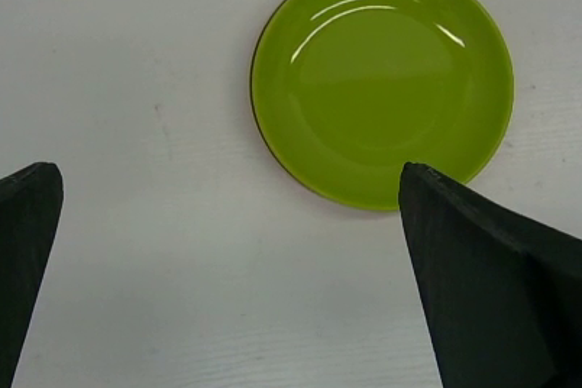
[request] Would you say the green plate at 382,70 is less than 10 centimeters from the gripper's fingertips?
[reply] no
